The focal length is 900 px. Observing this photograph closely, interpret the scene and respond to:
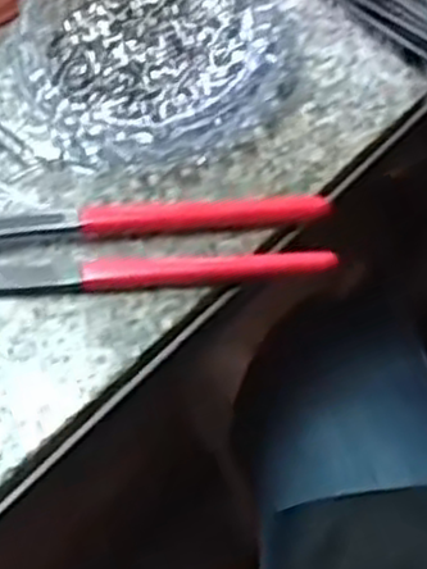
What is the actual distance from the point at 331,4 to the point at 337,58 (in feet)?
0.107

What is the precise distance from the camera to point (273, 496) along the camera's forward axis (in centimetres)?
53.3

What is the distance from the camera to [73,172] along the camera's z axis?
0.413 m

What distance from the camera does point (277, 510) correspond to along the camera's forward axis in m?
0.529

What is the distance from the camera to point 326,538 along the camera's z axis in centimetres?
50.3

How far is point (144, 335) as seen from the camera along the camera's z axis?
1.252 ft

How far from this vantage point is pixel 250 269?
1.282 feet

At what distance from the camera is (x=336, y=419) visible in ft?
1.701

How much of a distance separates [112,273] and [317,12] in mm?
171

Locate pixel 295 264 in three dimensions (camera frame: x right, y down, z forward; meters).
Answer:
(0.034, -0.009, 0.387)

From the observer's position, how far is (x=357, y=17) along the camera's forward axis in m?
0.459

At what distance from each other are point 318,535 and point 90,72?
0.914 ft

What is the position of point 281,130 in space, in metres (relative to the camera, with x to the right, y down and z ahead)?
(0.031, -0.072, 0.422)

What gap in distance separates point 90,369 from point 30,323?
0.112 ft

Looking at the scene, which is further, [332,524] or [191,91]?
[332,524]

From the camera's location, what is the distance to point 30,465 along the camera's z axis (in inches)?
14.32

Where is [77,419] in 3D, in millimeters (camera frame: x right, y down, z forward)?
(-57, 56, 372)

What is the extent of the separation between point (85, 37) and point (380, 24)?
14.8 centimetres
